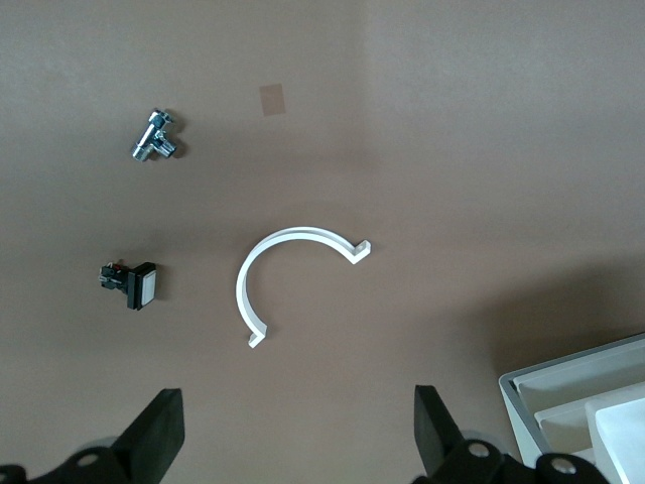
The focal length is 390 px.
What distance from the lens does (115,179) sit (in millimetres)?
435

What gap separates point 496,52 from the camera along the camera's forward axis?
390 millimetres

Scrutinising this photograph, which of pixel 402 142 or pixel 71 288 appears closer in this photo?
pixel 402 142

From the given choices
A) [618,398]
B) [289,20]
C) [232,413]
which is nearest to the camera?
[289,20]

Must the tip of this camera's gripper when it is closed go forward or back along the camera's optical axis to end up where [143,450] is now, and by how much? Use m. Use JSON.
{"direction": "back", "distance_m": 0.046}

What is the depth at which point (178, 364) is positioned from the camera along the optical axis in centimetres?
52.6

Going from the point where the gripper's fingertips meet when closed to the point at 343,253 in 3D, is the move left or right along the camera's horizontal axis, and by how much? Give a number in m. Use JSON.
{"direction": "right", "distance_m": 0.030}

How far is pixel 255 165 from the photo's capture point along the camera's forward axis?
1.413ft

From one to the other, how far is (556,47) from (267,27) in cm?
29.0

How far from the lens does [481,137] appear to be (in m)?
0.420

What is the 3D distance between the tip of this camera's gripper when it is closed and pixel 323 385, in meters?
0.398

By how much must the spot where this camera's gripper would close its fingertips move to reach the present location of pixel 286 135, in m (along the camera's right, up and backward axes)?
(-0.031, 0.181, -0.255)

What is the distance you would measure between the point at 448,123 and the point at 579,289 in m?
0.276

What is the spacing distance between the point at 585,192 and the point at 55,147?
1.945 feet

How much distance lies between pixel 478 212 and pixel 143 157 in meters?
0.377

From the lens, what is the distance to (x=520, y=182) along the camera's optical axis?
438mm

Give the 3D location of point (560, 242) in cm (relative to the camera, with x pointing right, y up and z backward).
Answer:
(28.2, 0.5, -46.5)

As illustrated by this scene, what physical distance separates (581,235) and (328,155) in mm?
316

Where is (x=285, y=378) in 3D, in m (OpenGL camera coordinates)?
(-0.055, -0.182, -0.536)

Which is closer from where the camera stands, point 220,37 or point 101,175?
point 220,37

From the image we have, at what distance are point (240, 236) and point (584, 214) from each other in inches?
15.87

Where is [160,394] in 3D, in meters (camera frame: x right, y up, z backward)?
(-0.061, -0.055, -0.144)

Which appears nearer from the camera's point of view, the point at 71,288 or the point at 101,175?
the point at 101,175

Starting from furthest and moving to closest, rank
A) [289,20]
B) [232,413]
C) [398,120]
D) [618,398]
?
[232,413], [618,398], [398,120], [289,20]

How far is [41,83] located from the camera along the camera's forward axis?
0.399m

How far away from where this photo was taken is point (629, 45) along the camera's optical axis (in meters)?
0.389

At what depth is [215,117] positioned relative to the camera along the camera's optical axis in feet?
1.351
